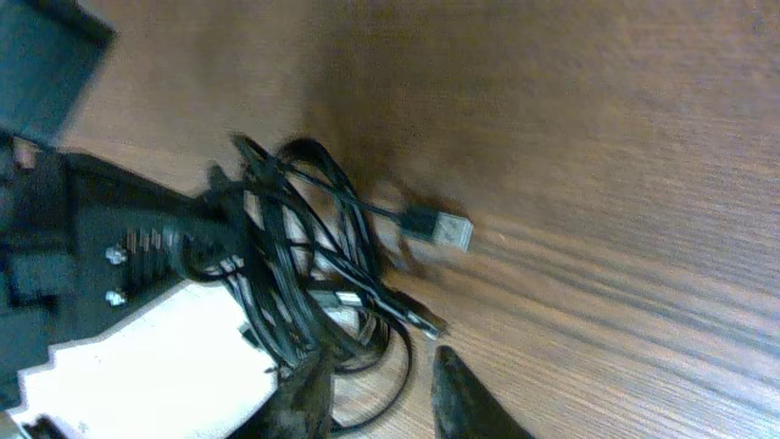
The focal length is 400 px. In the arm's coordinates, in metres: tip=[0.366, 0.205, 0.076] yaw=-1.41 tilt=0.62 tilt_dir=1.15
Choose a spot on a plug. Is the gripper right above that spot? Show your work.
Plug: at (432, 226)
Going straight down, the gripper lands at: (490, 285)
Error right in the picture ≈ -0.027 m
Error up in the picture ≈ 0.024 m
Picture right, in the arm's axes = (cos(yaw), sin(yaw)) = (cos(-1.41), sin(-1.41)) = (0.160, -0.987)
Picture up, in the arm's axes = (-sin(yaw), cos(yaw)) = (0.987, 0.160)
Move = error right × picture right + error up × picture up = -0.027 × (0.160, -0.987) + 0.024 × (0.987, 0.160) = (0.019, 0.030) m
Target = tip + move = (0.366, 0.205) + (0.019, 0.030) = (0.385, 0.235) m
Length of the move = √(0.019² + 0.030²) = 0.036 m
Lined up (within 0.02 m)? 0.036 ≥ 0.02, so no
